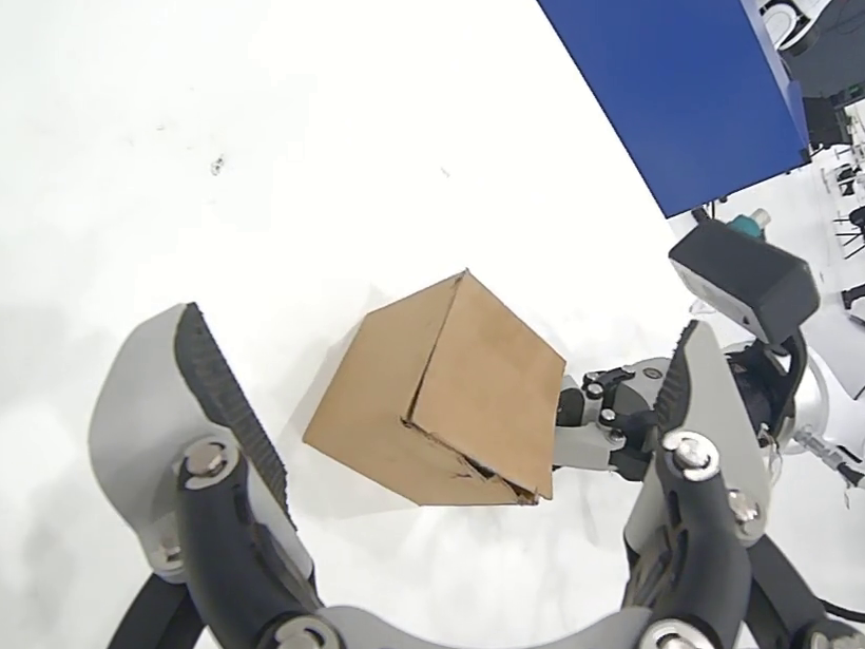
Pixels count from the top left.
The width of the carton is 11.7 centimetres.
